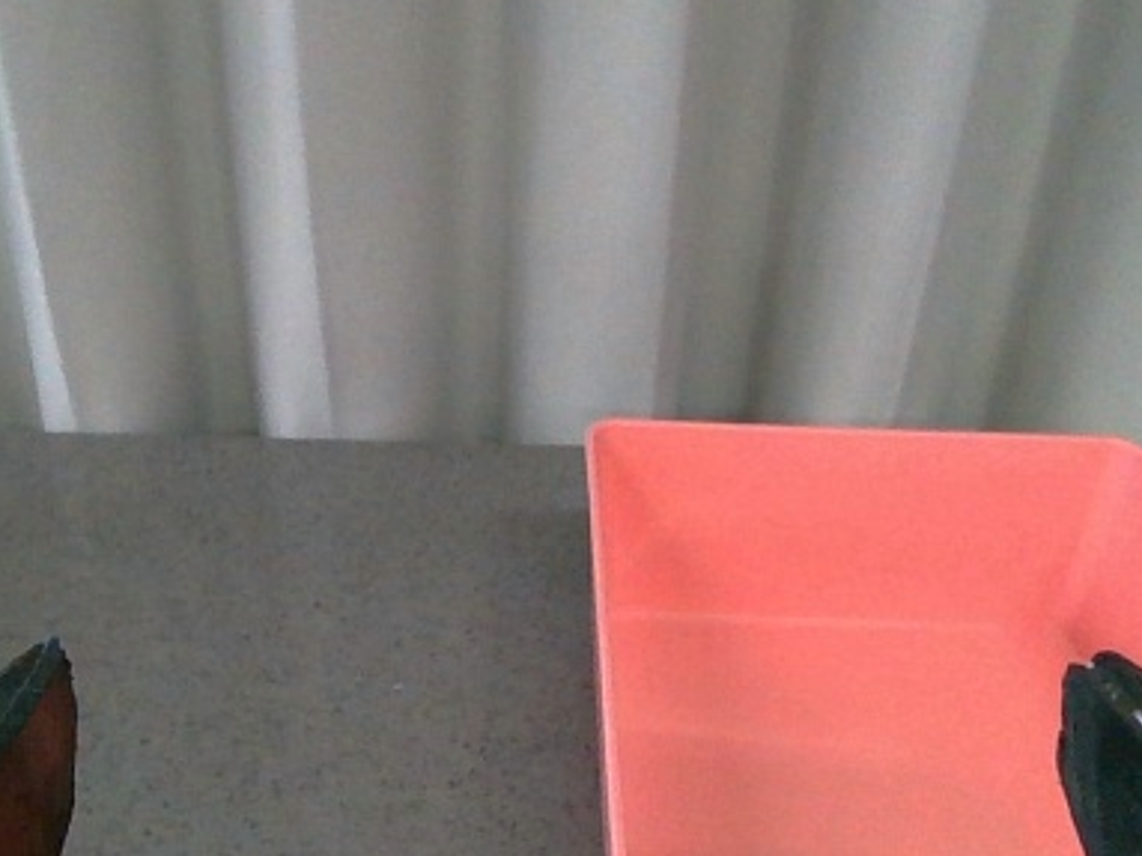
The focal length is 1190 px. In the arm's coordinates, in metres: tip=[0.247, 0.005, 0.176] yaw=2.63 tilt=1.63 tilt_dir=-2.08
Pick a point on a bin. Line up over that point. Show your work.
Bin: at (898, 759)
Spot straight below the gripper: below the image
Error right in the image ≈ 0.170 m
Error up in the image ≈ 0.294 m
Image right, in the arm's axes = (cos(yaw), sin(yaw)) = (cos(2.63), sin(2.63)) = (-0.872, 0.490)
Image up, in the arm's axes = (-sin(yaw), cos(yaw)) = (-0.490, -0.872)
Move = error right × image right + error up × image up = 0.170 × (-0.872, 0.490) + 0.294 × (-0.490, -0.872) = (-0.292, -0.173) m
Goal = tip + move = (0.247, 0.005) + (-0.292, -0.173) = (-0.045, -0.168) m
Length of the move = √((-0.292)² + (-0.173)²) = 0.339 m
Lined up already (within 0.02 m)? 0.339 ≥ 0.02, so no
